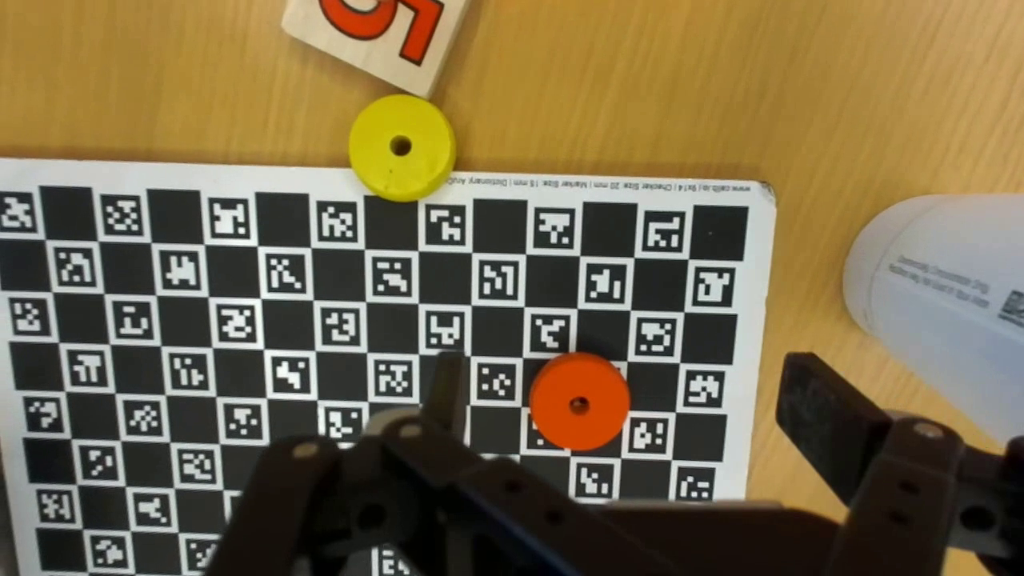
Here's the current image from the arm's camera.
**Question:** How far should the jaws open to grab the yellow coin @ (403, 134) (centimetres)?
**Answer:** 3.6 cm

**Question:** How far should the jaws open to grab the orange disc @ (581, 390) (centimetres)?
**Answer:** 3.6 cm

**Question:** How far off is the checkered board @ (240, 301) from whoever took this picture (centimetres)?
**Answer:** 22.2 cm

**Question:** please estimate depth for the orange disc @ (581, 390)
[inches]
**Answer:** 8.5 in

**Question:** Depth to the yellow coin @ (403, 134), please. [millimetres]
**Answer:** 202 mm

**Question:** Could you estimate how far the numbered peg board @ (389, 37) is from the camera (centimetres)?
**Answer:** 19.6 cm

